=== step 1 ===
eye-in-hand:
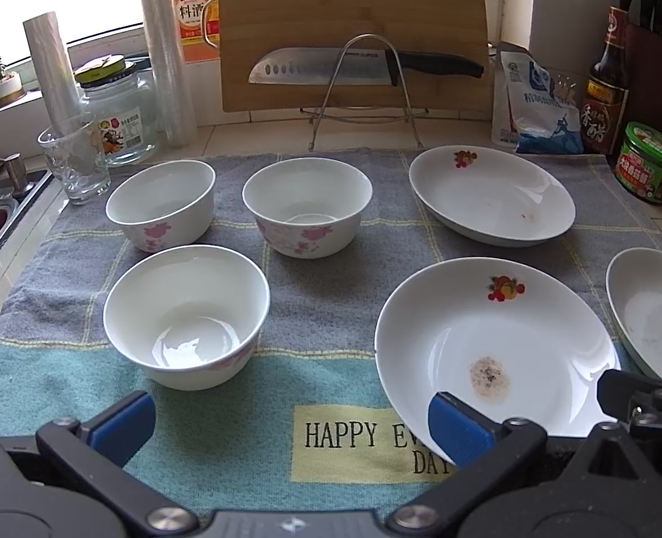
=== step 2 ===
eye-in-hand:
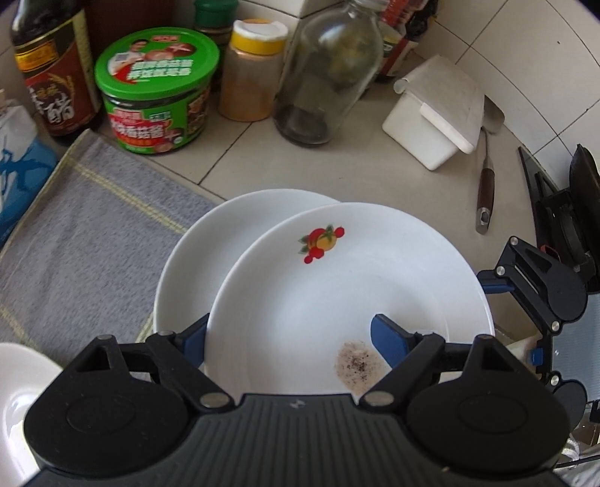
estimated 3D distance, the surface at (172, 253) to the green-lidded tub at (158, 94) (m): 0.112
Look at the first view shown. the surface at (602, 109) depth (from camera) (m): 0.489
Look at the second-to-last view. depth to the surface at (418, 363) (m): 0.280
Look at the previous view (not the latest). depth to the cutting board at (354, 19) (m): 0.472
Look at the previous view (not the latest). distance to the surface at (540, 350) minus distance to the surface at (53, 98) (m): -0.184
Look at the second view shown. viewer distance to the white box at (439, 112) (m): 0.242
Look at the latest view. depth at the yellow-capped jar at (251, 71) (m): 0.206
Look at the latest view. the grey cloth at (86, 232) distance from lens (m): 0.176
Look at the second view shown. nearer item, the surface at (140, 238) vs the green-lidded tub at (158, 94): green-lidded tub at (158, 94)
